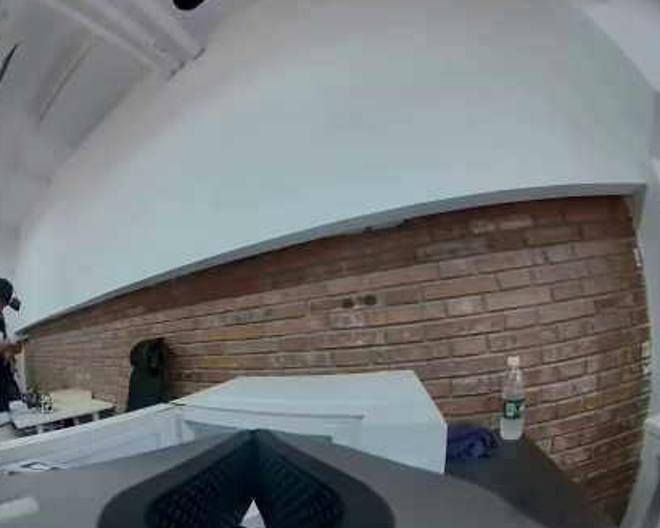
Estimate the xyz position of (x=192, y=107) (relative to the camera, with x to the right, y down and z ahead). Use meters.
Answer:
(-0.644, -0.852, 1.045)

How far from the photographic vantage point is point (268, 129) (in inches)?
34.74

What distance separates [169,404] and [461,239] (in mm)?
919

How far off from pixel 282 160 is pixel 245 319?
61.1 centimetres

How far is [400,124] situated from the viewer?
2.528ft

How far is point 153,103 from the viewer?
1.176 meters

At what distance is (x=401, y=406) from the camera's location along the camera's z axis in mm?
310

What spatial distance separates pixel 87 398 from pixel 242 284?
4.972 feet

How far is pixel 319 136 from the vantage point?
2.704 feet

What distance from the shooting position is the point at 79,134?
1.416m

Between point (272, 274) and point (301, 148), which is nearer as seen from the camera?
point (301, 148)

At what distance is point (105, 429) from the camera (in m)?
0.196

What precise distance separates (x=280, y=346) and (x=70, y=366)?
6.622 ft

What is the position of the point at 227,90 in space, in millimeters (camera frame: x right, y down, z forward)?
(-425, -850, 998)

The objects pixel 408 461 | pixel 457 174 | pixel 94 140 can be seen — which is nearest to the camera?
pixel 408 461

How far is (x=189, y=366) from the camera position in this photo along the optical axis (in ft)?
2.930

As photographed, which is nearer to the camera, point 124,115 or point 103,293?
point 103,293
